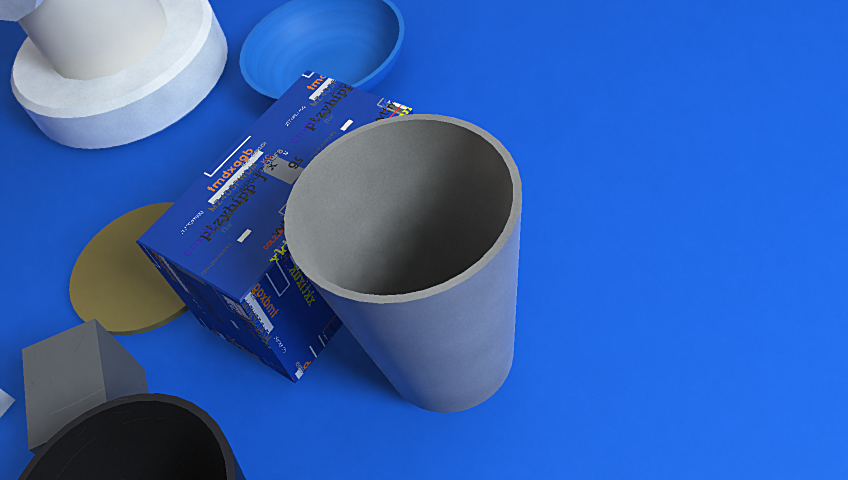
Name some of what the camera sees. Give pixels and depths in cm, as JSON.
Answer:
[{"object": "cup", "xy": [415, 237], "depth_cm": 34.7}]

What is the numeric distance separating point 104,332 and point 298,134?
12.6 centimetres

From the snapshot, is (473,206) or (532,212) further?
(532,212)

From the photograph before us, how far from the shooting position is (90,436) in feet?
0.962

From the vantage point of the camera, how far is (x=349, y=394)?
36.3 cm

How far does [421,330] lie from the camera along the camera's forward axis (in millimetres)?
272

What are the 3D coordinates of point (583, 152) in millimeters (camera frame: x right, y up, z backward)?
(86, 47, -424)

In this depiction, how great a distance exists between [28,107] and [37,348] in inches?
7.90

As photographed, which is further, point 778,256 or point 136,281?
point 136,281

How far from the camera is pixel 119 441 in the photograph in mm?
301

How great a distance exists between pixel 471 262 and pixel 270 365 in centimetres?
10.8

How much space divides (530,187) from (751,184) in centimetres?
11.0

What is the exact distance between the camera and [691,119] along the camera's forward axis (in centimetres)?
42.5

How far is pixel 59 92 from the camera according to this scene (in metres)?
0.482

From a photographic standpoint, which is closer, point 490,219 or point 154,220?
point 490,219

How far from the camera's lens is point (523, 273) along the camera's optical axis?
0.385 meters

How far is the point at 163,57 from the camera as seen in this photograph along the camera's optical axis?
0.485 meters

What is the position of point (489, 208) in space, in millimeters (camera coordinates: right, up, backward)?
(26, 13, -314)
